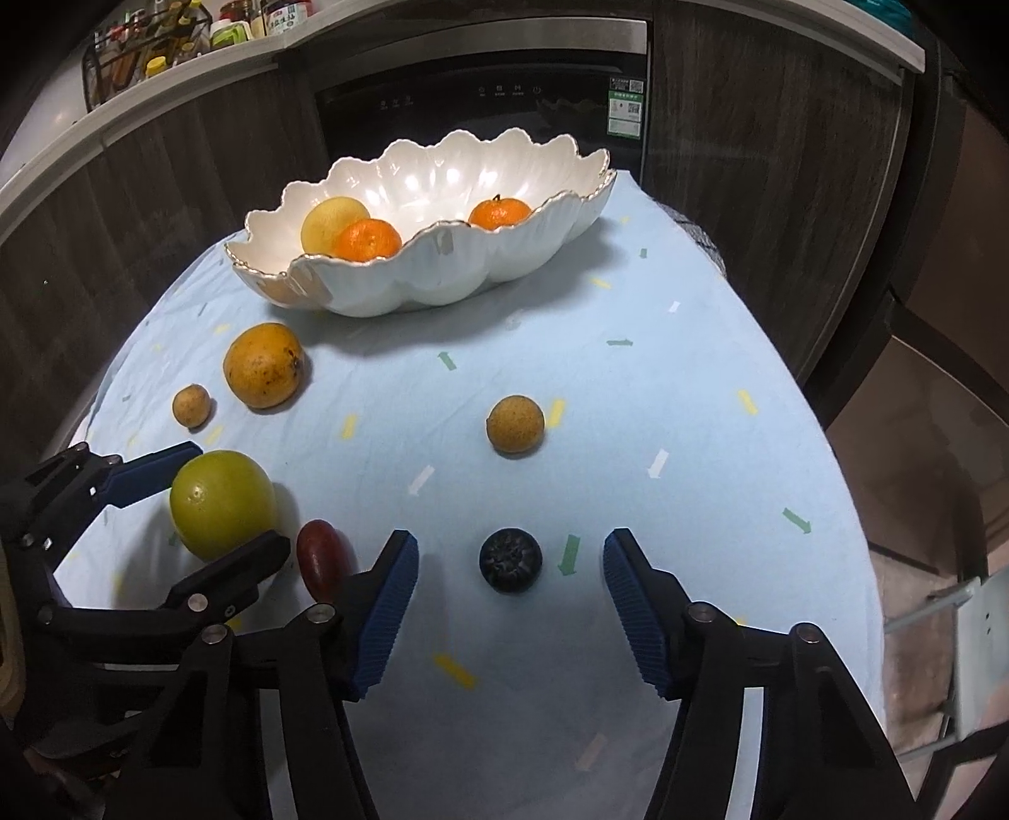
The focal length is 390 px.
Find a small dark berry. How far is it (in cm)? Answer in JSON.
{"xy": [509, 560], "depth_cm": 12.2}
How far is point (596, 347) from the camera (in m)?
0.195
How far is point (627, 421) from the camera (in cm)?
16.5
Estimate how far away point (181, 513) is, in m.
0.105
